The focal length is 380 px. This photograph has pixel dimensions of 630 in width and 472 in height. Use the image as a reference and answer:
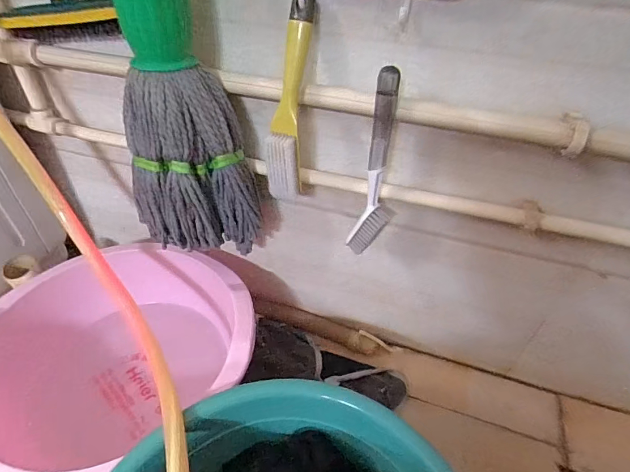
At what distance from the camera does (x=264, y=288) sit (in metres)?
0.752

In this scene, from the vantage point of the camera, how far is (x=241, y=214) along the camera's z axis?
52.8 centimetres

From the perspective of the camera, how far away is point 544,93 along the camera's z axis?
391 millimetres

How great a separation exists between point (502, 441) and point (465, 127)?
21.22 inches

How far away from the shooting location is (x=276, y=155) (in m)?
0.450

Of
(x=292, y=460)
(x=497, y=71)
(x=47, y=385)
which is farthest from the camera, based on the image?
(x=47, y=385)

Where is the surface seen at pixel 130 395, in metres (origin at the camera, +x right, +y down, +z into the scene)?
(-0.311, 0.269, 0.643)

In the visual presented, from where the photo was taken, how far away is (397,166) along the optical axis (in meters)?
0.501

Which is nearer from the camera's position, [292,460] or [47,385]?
[292,460]

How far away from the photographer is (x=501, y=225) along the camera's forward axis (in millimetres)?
507

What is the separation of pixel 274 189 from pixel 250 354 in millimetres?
231

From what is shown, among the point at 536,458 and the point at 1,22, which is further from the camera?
the point at 536,458

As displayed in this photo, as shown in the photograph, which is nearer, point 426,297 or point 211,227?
point 211,227

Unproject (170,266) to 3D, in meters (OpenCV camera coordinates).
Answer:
(-0.263, 0.056, 0.693)

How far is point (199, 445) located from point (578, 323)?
57.6 cm

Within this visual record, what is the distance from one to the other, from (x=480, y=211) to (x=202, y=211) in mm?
370

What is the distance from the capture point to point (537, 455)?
2.024ft

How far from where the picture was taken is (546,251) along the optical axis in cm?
52.5

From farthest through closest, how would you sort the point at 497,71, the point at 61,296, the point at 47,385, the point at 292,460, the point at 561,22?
the point at 61,296 → the point at 47,385 → the point at 292,460 → the point at 497,71 → the point at 561,22

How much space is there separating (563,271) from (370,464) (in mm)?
374

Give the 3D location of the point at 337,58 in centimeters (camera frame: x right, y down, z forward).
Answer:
(2.6, -20.5, 44.0)

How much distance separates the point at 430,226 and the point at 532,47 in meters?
0.255

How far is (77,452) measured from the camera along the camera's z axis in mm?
532
